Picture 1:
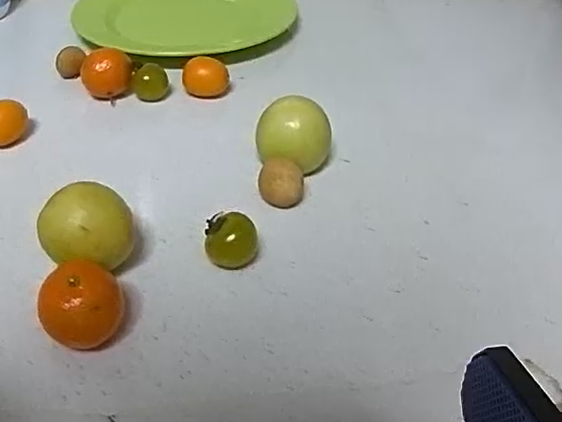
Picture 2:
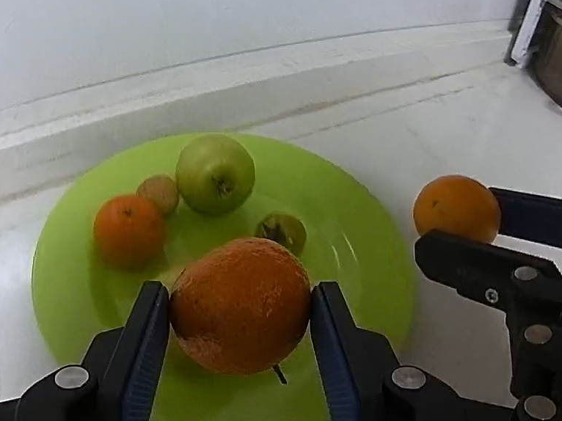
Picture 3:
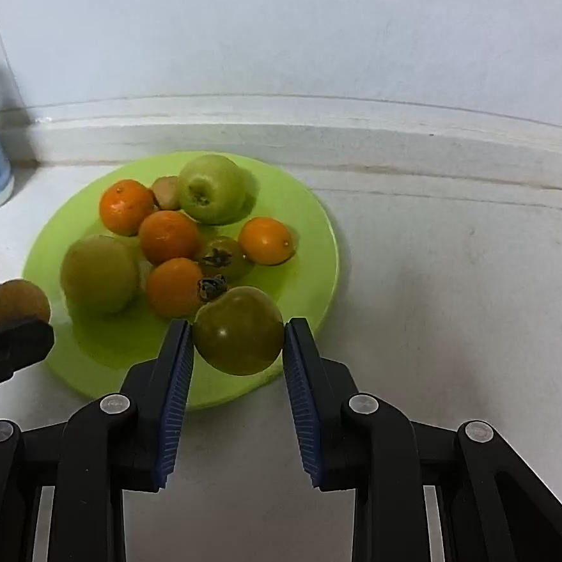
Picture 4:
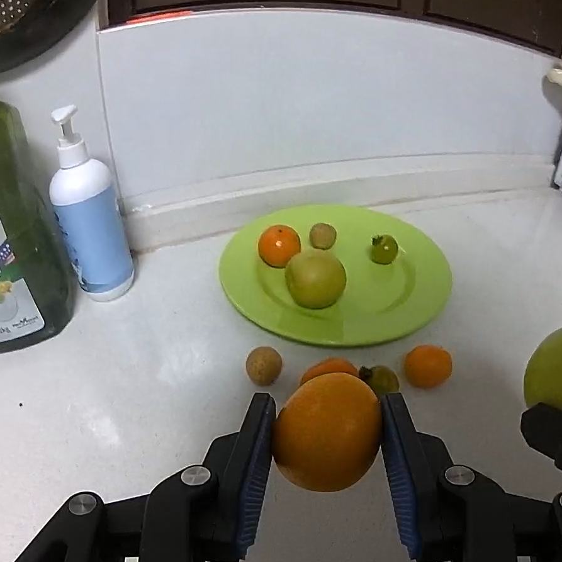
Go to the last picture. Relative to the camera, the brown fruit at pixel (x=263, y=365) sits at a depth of 0.270 metres.
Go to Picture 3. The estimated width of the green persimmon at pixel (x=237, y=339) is 0.028 metres.
